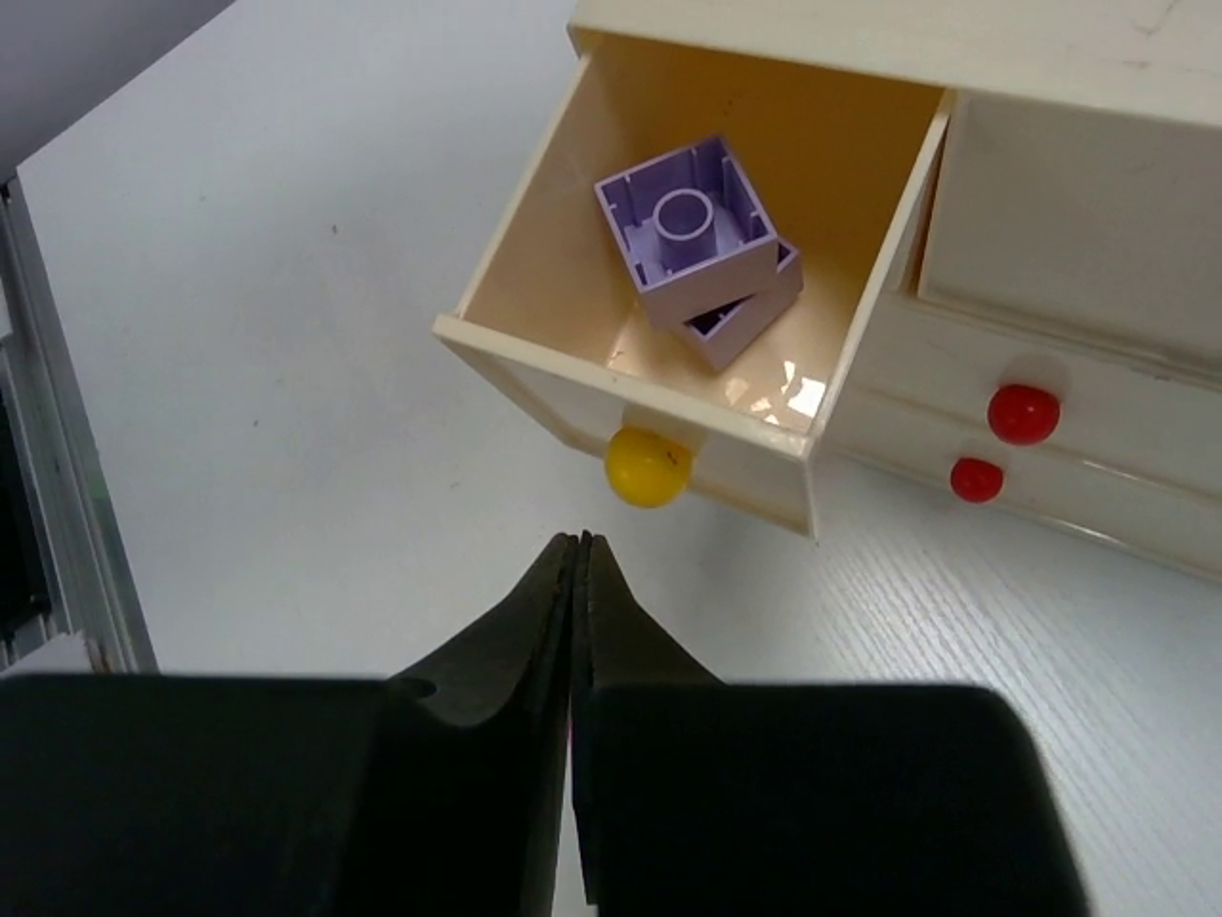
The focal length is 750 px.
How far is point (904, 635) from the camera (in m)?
0.322
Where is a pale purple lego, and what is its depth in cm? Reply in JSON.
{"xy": [694, 230], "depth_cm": 17.1}
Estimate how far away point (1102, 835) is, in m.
0.284
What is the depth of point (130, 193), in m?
0.542
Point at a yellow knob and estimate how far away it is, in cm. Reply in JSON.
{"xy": [646, 467], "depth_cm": 15.7}
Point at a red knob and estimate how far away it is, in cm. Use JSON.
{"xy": [1024, 415], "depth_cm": 21.5}
